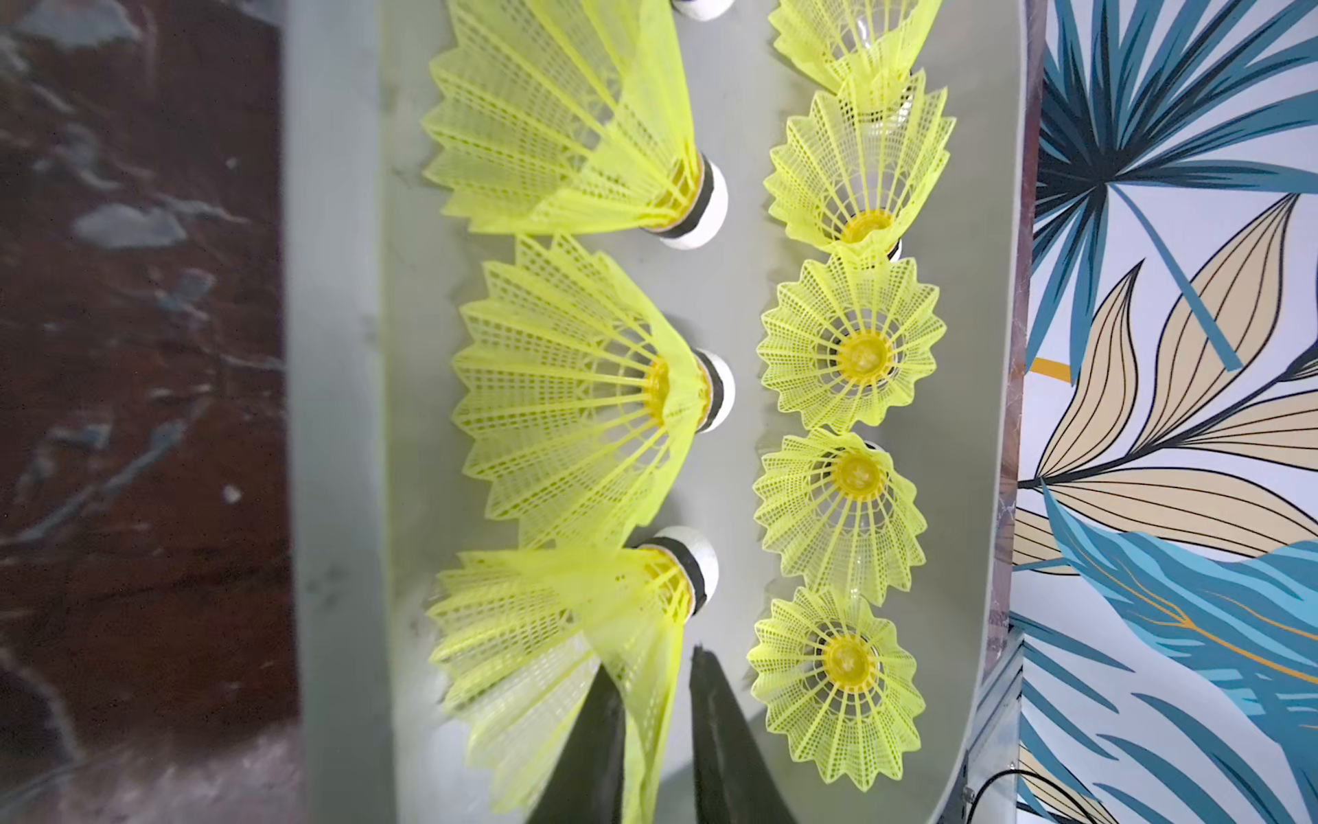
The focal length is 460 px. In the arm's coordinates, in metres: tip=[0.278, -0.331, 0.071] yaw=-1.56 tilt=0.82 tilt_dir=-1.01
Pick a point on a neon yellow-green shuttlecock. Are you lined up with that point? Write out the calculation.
Neon yellow-green shuttlecock: at (835, 688)
Going straight down, the gripper lands at: (657, 671)
Offset right in the image: about 0.141 m
Offset up in the image: about -0.083 m
Image right, in the arm's axes = (cos(yaw), sin(yaw)) = (cos(-1.56), sin(-1.56)) = (0.011, -1.000)
Image up, in the arm's axes = (-sin(yaw), cos(yaw)) = (1.000, 0.011)
Move = offset right * image right + offset up * image up = 0.141 * (0.011, -1.000) + (-0.083) * (1.000, 0.011) = (-0.081, -0.142) m
Goal = tip + move = (0.278, -0.331) + (-0.081, -0.142) = (0.197, -0.473) m
Distance to move = sqrt((-0.081)^2 + (-0.142)^2) = 0.163 m
Lined up (within 0.02 m)? 0.163 >= 0.02, so no
